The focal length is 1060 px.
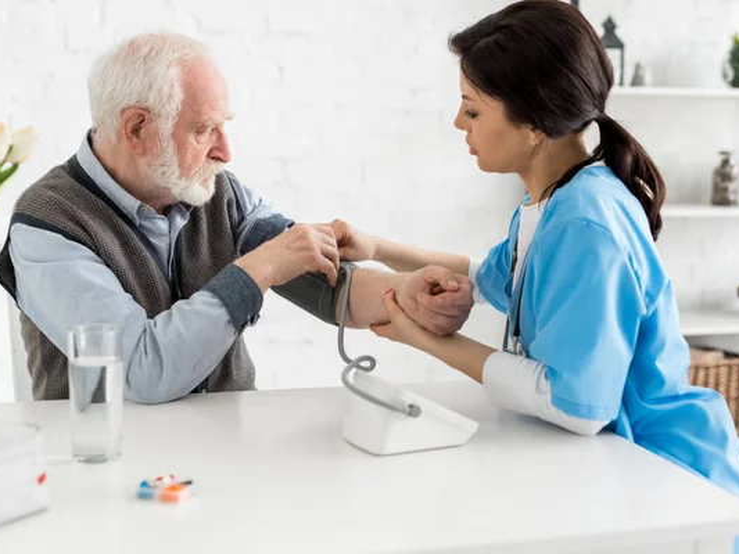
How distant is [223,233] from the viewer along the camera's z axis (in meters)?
2.03

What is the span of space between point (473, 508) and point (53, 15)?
2.48 meters

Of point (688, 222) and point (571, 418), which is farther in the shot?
point (688, 222)

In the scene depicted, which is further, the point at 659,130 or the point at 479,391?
the point at 659,130

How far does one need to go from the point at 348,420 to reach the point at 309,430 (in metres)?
0.09

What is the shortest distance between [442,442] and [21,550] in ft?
1.83

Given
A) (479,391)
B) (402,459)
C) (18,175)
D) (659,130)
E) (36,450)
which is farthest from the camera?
(659,130)

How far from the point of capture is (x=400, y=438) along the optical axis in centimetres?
134

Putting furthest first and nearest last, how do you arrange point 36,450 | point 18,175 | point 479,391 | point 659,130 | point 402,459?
point 659,130, point 18,175, point 479,391, point 402,459, point 36,450

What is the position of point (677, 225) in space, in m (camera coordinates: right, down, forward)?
(1.10, -0.19, 3.79)

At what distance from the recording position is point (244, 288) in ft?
5.41

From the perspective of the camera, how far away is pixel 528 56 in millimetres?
1519

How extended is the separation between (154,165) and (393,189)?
1.67m

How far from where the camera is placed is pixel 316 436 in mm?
1436

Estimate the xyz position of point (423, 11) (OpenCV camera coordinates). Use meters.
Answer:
(0.17, -0.86, 3.43)

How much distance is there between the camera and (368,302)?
1.93 m

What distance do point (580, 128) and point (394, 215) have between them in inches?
73.8

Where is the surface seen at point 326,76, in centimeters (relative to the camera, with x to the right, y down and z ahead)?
(-14, -64, 338)

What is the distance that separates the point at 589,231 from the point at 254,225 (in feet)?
2.82

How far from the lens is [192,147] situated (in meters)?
1.90

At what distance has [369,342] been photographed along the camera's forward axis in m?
3.50

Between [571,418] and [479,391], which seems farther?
[479,391]

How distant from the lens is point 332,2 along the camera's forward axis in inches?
132
